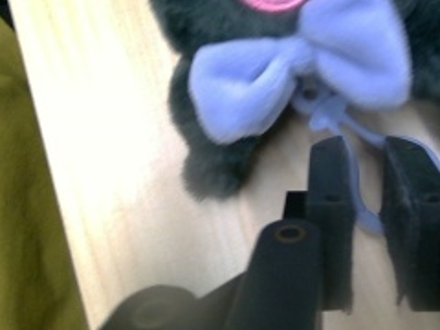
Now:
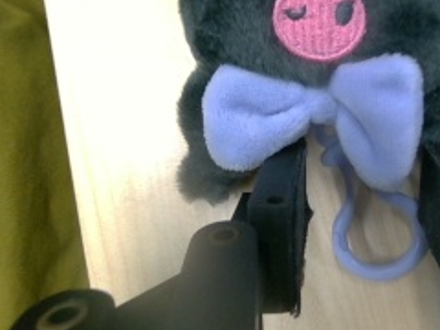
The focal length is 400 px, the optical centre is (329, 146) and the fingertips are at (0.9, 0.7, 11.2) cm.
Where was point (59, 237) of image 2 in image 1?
[55, 289]
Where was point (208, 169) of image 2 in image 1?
[209, 159]
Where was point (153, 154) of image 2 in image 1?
[142, 158]
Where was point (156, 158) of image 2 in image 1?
[148, 162]
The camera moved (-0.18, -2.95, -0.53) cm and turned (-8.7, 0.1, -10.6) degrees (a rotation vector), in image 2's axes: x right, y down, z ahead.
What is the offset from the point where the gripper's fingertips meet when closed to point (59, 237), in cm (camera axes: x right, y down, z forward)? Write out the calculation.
Match in image 1: (55, 289)
Lens distortion: small
Without the rotation = (55, 289) rotated by (8.7, -0.1, 10.6) degrees = (47, 174)
Shift in y = 174 - 237 = -63 px
Pixels from centre = 174 - 146 = 28 px
Depth = (focal length · move down - pixels from centre · move ahead) / shift = (400 · (-2.95) - 28 · (-0.53)) / (-63) = (-1180 - (-14.84)) / (-63) = -1165.16 / (-63) = 18.5 cm
Right of the camera ≈ -12.6 cm
Down from the camera ≈ 4.3 cm
From the fingertips = (right, down, depth) - fingertips = (-12.6, 4.3, 18.5) - (0.9, 0.7, 11.2) = (-13.5, 3.6, 7.3) cm
Between the fingers? no
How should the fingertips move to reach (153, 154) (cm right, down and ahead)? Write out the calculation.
Match in image 1: (142, 158)
Lens distortion: small
Without the rotation = (142, 158) rotated by (8.7, -0.1, 10.6) degrees = (145, 62)
Shift in y = 62 - 154 = -92 px
Pixels from centre = 62 - 146 = -84 px
Depth = (focal length · move down - pixels from centre · move ahead) / shift = (400 · (-2.95) - (-84) · (-0.53)) / (-92) = (-1180 - 44.52) / (-92) = -1224.52 / (-92) = 13.3 cm
Right of the camera = (x - centre x) · depth / focal length = (153 - 329) · 13.3 / 400 = -5.9 cm
Down from the camera = (y - centre y) · depth / focal length = (154 - 146) · 13.3 / 400 = 0.3 cm
From the fingertips = (right, down, depth) - fingertips = (-5.9, 0.3, 13.3) - (0.9, 0.7, 11.2) = (-6.8, -0.4, 2.1) cm
Between the fingers? no
